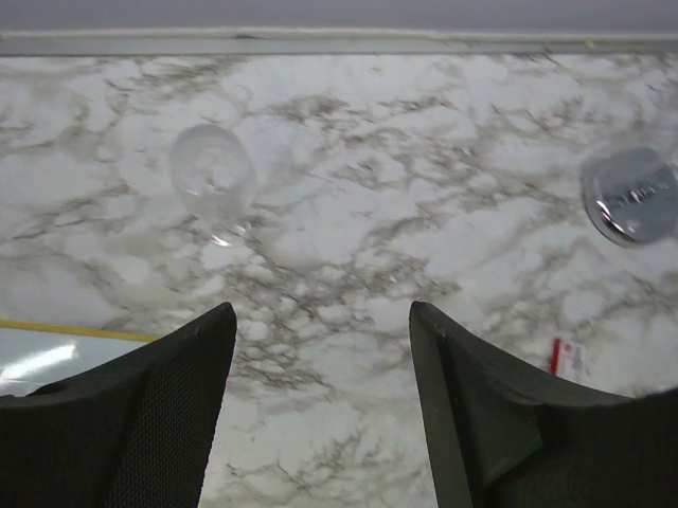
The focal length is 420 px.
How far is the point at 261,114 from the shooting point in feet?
1.684

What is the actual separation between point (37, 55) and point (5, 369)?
0.370 meters

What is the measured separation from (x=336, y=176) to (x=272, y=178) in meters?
0.078

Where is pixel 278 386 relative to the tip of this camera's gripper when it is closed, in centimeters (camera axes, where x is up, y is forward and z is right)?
(-12.4, 31.6, -6.5)

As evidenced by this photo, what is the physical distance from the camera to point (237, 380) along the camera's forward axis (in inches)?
18.04

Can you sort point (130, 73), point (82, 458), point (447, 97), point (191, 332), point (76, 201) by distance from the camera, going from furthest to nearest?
point (447, 97)
point (130, 73)
point (76, 201)
point (191, 332)
point (82, 458)

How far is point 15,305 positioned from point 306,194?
33.5 cm

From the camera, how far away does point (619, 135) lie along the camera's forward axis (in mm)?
606

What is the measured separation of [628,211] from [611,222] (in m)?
0.031

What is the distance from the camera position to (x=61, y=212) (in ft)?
1.488

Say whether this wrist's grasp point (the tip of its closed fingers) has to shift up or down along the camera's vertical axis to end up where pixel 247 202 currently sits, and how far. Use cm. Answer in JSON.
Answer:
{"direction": "up", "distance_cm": 8.6}

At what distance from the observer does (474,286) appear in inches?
20.73

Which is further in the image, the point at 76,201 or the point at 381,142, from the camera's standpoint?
the point at 381,142

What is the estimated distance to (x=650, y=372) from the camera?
55.2 centimetres

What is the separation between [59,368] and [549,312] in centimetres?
54.5

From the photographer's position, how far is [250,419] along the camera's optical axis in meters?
0.454

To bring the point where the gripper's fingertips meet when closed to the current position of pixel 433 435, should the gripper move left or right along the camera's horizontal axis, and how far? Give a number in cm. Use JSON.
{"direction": "right", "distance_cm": 3.3}

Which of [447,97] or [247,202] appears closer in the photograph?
[247,202]

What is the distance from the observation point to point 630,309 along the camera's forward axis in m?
0.563

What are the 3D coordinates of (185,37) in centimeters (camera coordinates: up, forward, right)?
(27.7, 51.3, -19.6)

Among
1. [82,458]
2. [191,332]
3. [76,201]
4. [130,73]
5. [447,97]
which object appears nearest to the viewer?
[82,458]

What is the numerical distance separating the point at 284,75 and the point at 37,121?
0.289 meters

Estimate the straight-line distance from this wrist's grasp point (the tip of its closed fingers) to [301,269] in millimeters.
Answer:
344

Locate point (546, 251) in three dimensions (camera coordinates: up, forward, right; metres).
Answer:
(0.011, 0.553, 0.272)

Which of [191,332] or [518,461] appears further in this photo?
[191,332]

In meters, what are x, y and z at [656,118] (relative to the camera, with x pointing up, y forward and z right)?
(0.215, 0.624, 0.476)

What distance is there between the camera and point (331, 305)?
1.609 feet
